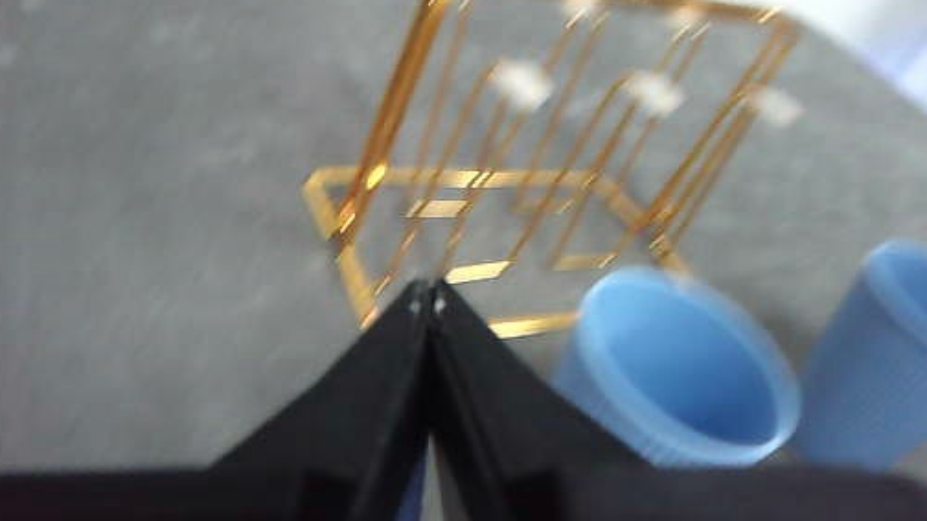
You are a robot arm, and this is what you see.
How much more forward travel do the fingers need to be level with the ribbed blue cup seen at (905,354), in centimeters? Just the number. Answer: 22.2
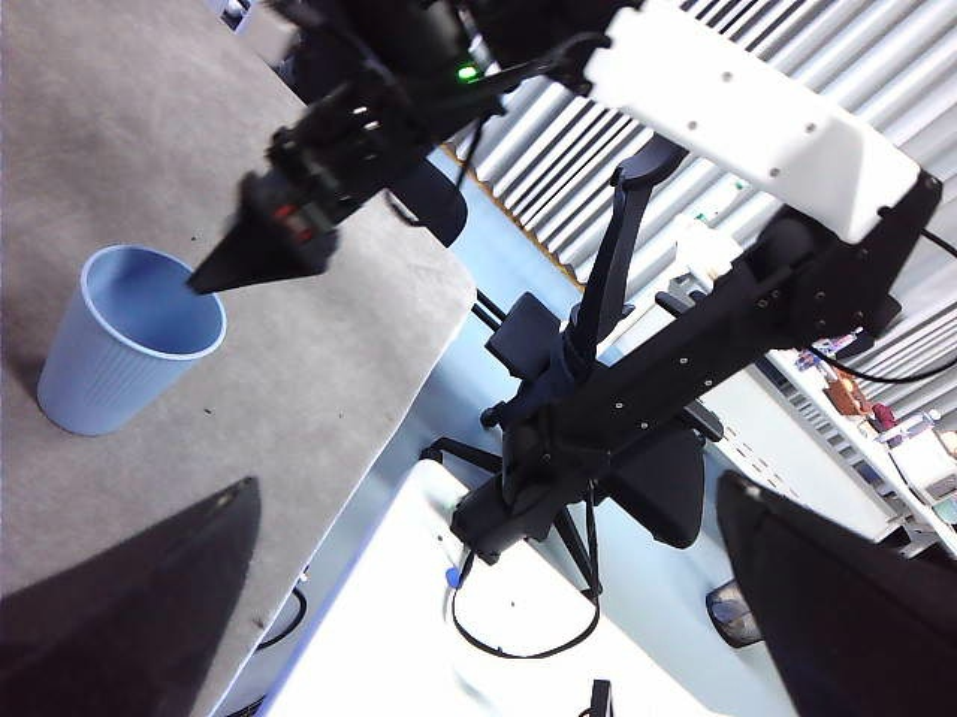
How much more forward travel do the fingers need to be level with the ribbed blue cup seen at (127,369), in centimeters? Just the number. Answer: 24.5
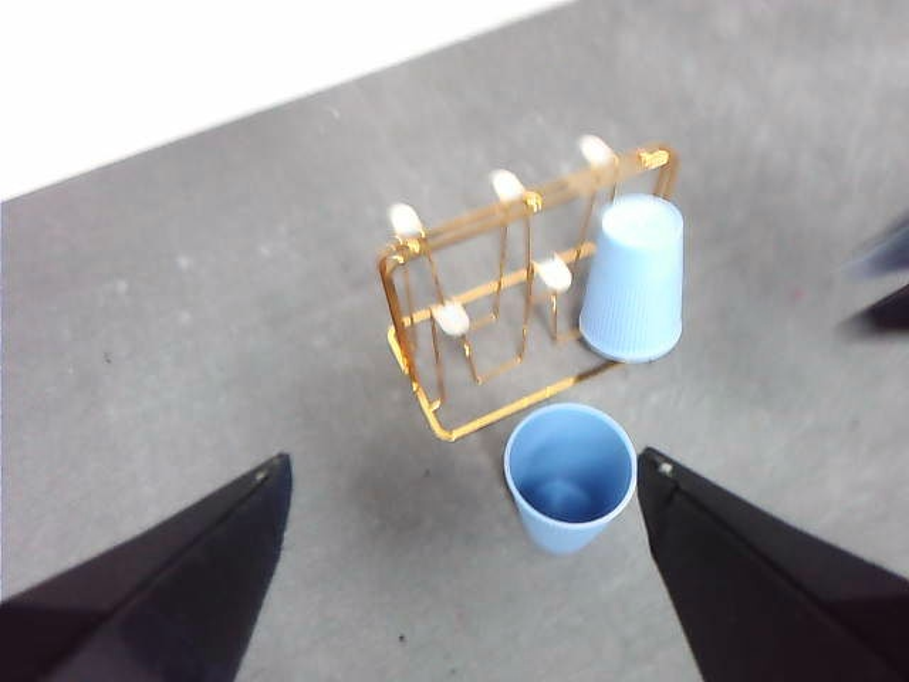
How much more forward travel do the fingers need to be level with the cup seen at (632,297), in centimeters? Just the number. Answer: 34.9
